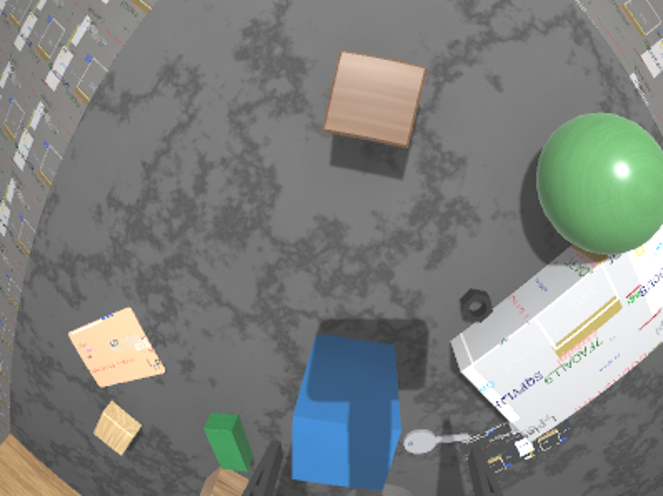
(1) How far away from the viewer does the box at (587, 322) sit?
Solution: ~14.8 centimetres
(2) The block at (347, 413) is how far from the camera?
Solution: ~14.2 centimetres
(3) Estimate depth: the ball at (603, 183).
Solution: ~10.4 centimetres
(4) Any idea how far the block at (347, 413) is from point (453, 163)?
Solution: ~12.9 centimetres
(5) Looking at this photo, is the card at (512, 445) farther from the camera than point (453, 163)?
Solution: Yes
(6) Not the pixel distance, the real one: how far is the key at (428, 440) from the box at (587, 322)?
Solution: ~13.8 centimetres
